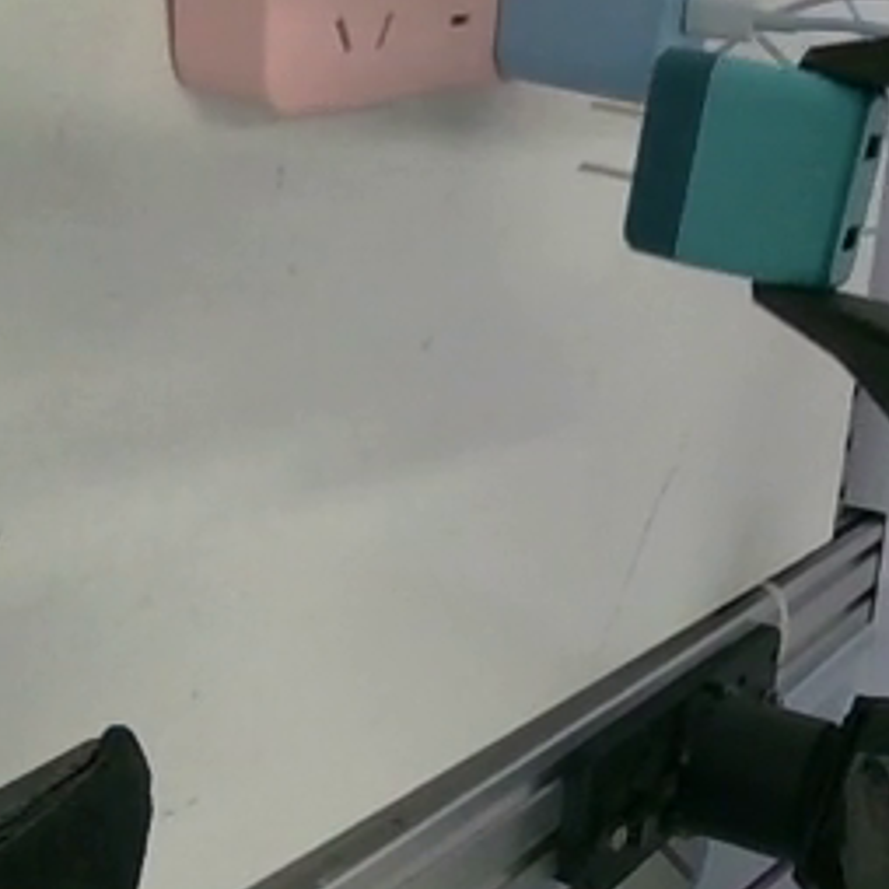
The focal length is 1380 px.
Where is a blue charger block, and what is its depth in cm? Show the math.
Position in the image: (757, 152)
Endpoints: (638, 149), (868, 191)
Apparent span = √((868 − 638)² + (191 − 149)²) = 234 px
Actual span ≈ 4.6 cm
Distance = focal length × actual span / apparent span = 1380 × 4.6 / 234 = 27.1 cm
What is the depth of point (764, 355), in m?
0.604
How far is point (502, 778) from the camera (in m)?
0.474
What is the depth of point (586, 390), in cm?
46.5
